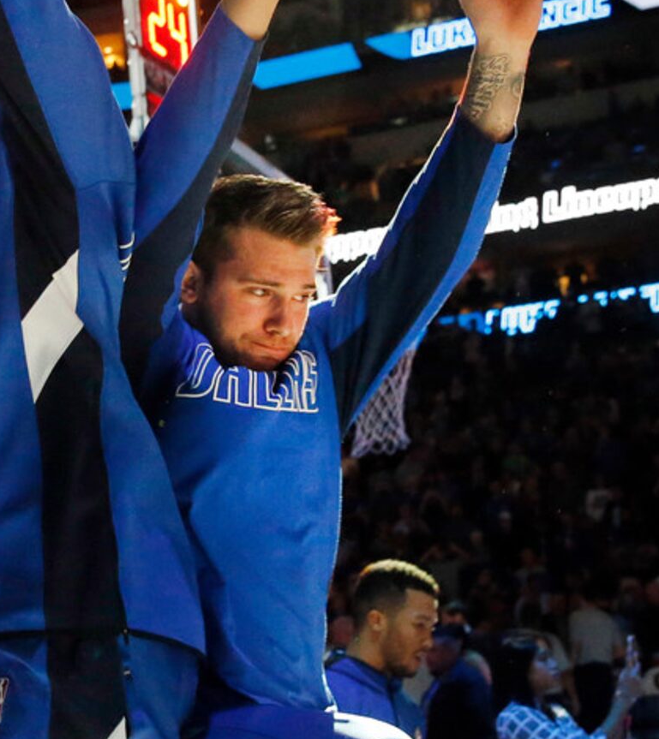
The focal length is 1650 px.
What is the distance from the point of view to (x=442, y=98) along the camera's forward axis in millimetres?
30855

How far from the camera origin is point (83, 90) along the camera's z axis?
6.65 ft

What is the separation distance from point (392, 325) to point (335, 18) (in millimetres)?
28569

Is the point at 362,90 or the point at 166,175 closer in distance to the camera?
the point at 166,175

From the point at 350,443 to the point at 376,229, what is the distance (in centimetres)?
1070

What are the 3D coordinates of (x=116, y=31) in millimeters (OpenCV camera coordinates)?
(-4250, -6782, 32628)

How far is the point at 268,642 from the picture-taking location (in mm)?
2180

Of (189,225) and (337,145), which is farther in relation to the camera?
(337,145)

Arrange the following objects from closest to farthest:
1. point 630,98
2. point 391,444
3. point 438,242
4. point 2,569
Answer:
point 2,569 → point 438,242 → point 391,444 → point 630,98

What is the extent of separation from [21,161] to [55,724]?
2.30 ft

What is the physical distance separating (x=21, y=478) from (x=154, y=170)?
44 cm

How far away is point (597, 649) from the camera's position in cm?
1399

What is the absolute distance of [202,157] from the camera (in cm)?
210

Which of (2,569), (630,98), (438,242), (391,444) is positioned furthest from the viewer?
(630,98)

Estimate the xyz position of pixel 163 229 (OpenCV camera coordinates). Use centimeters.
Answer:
(-22, -18, 212)

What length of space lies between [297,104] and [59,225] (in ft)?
102

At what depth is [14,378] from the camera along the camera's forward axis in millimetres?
1984

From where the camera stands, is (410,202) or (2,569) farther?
(410,202)

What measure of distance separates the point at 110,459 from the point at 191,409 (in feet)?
0.86

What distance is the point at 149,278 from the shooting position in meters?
2.16

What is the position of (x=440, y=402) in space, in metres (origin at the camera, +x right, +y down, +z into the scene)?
(1.49, 0.45, 22.48)

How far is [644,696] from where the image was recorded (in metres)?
14.5

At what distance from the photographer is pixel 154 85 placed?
866 centimetres
